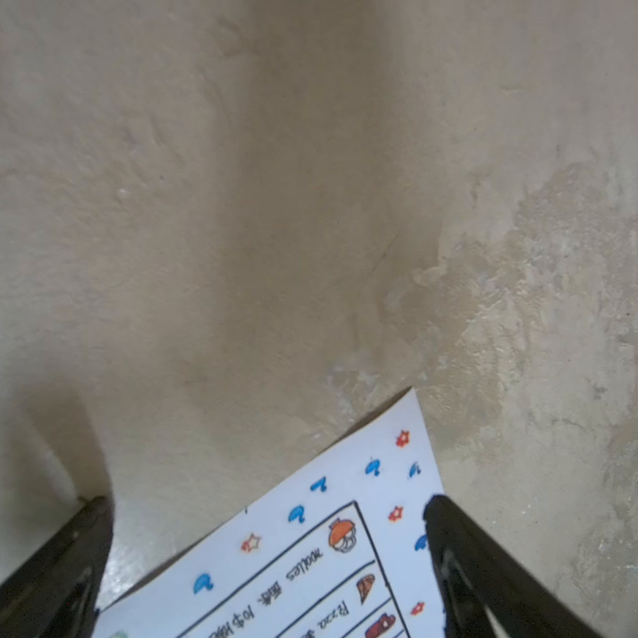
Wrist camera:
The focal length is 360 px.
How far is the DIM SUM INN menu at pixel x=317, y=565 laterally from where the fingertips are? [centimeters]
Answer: Right 1.5 centimetres
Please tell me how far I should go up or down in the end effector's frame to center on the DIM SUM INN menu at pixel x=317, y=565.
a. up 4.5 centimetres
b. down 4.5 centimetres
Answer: b
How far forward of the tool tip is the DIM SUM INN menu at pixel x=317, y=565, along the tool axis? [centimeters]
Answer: 1.4 centimetres
